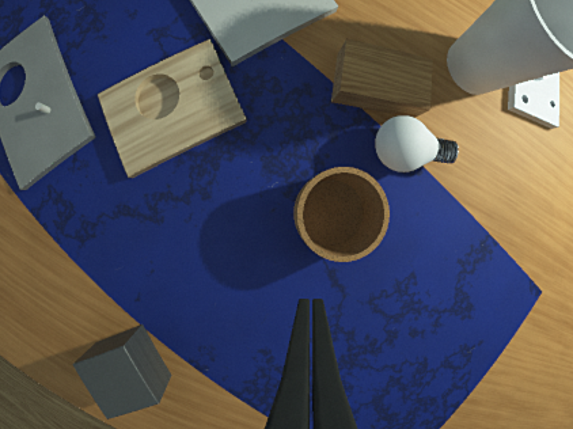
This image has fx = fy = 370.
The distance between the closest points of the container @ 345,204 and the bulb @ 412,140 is 2 centimetres.
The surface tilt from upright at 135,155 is 90°.
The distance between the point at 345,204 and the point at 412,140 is 6 centimetres.
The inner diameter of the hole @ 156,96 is 3 centimetres.
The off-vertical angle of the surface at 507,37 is 5°.
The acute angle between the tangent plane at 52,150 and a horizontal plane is 0°.
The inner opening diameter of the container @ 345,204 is 5 centimetres.
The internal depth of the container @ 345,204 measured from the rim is 4 centimetres.
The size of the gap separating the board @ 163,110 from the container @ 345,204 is 6 centimetres.
